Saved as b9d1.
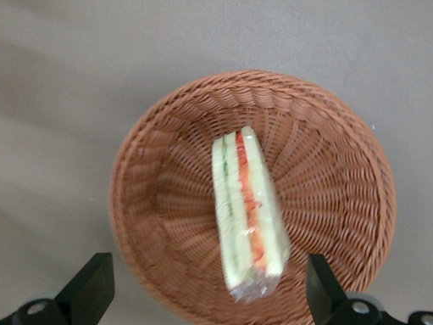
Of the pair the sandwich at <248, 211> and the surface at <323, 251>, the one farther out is the surface at <323, 251>.
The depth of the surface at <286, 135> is 349 mm.
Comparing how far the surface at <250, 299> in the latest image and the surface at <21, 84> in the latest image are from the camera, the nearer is the surface at <250, 299> in the latest image.
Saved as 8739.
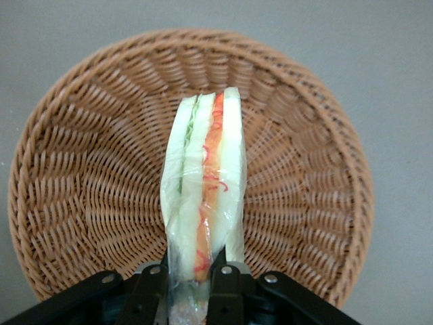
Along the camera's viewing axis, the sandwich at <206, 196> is 147 mm out.
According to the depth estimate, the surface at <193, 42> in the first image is 353 mm from the camera.
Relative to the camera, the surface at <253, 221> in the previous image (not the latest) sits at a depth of 283 mm.
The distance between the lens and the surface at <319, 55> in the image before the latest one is 339 mm.
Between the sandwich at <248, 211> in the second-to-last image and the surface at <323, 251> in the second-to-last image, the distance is 143 mm.
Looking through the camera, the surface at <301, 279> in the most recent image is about 240 mm away.
